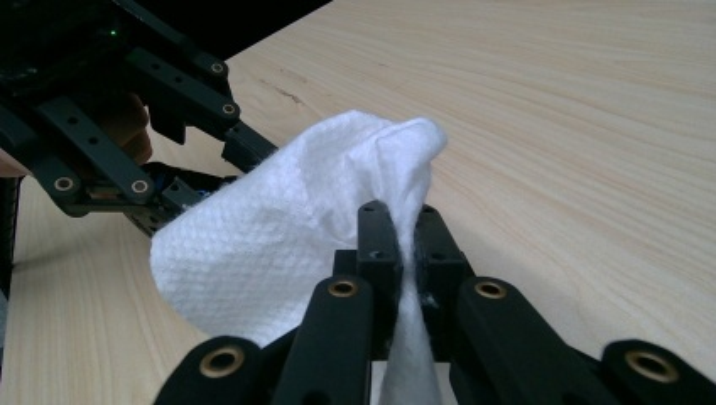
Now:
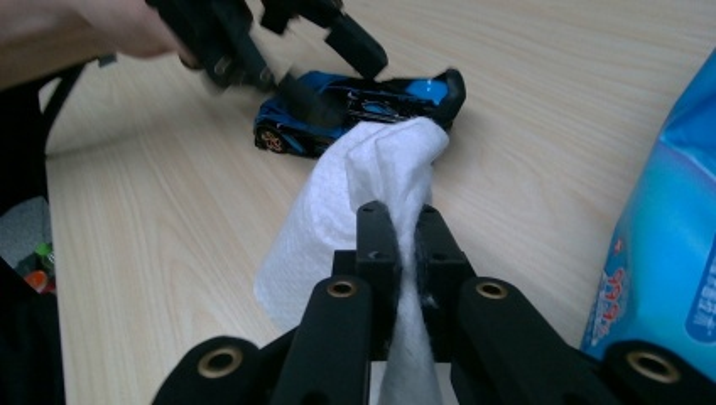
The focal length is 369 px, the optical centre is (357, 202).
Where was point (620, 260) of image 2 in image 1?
out of view
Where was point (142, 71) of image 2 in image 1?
hidden
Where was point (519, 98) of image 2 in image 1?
[611, 200]
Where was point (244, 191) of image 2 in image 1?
hidden
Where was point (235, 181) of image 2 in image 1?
hidden
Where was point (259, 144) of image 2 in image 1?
hidden
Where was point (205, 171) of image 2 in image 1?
hidden
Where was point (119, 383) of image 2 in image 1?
out of view
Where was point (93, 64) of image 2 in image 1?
hidden
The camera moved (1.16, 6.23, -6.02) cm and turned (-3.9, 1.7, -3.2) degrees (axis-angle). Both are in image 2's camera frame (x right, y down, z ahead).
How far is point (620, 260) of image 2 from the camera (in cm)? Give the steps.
In image 1: out of view, so can't triangulate
Depth ≈ 13.4 cm
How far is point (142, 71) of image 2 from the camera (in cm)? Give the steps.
In image 1: hidden, so can't triangulate
Depth ≈ 41.1 cm
